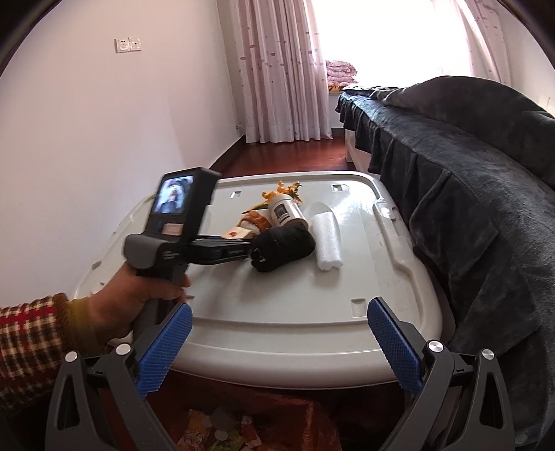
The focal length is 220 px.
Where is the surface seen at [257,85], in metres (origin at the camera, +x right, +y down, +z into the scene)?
(-0.180, -1.263, 1.653)

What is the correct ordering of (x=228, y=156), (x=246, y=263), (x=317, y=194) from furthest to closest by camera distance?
1. (x=228, y=156)
2. (x=317, y=194)
3. (x=246, y=263)

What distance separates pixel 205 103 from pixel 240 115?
24.84 inches

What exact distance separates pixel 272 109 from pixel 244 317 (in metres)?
1.91

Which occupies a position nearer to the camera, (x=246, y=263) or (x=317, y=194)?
(x=246, y=263)

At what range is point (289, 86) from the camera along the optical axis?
1637 mm

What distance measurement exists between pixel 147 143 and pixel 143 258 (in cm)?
91.3

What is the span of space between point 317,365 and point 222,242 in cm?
16.1

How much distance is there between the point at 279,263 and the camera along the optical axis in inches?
11.24

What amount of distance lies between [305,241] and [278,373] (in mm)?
173

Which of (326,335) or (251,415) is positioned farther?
(251,415)

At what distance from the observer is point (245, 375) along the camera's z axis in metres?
0.18

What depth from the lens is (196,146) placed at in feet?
4.13

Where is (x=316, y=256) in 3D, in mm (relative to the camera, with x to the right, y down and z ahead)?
(54, 41, 291)

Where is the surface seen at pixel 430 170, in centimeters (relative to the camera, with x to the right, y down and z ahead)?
(23.2, -9.0, 26.5)

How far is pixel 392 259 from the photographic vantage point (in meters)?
0.28

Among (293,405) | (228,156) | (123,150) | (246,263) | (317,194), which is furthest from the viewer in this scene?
(228,156)

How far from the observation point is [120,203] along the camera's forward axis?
692mm

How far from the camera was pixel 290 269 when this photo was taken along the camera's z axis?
0.29 meters

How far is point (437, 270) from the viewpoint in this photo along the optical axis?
0.24 m

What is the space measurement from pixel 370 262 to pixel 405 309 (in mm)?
85

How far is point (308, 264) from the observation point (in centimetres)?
29.6

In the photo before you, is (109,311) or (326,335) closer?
(109,311)
